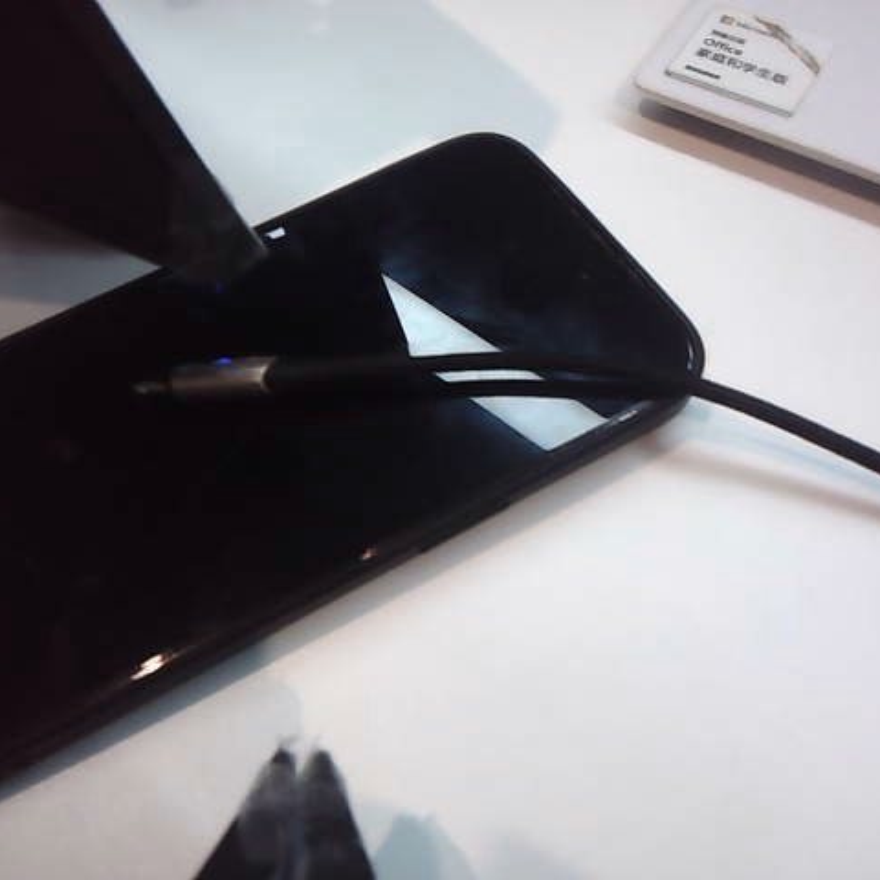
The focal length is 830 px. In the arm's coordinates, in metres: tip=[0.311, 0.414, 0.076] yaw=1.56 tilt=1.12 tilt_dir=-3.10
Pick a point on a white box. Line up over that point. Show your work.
White box: pixel (803, 76)
Where the gripper would land: (346, 816)
Offset right in the image ≈ 0.102 m
Offset up in the image ≈ 0.158 m
Image right, in the arm's axes = (cos(yaw), sin(yaw)) = (cos(1.56), sin(1.56)) = (0.011, 1.000)
Image up, in the arm's axes = (-sin(yaw), cos(yaw)) = (-1.000, 0.011)
Move = offset right × image right + offset up × image up = 0.102 × (0.011, 1.000) + 0.158 × (-1.000, 0.011) = (-0.157, 0.104) m
New position = tip + move = (0.311, 0.414) + (-0.157, 0.104) = (0.154, 0.518) m
Length of the move = √((-0.157)² + 0.104²) = 0.188 m
Lined up already (within 0.02 m)? 0.188 ≥ 0.02, so no
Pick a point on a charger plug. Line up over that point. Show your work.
Charger plug: pixel (219, 380)
Where the gripper would land: (346, 816)
Offset right in the image ≈ -0.024 m
Offset up in the image ≈ 0.071 m
Image right, in the arm's axes = (cos(yaw), sin(yaw)) = (cos(1.56), sin(1.56)) = (0.011, 1.000)
Image up, in the arm's axes = (-sin(yaw), cos(yaw)) = (-1.000, 0.011)
Move = offset right × image right + offset up × image up = -0.024 × (0.011, 1.000) + 0.071 × (-1.000, 0.011) = (-0.071, -0.023) m
New position = tip + move = (0.311, 0.414) + (-0.071, -0.023) = (0.240, 0.391) m
Length of the move = √((-0.071)² + (-0.023)²) = 0.075 m
Lined up already (within 0.02 m)? 0.075 ≥ 0.02, so no
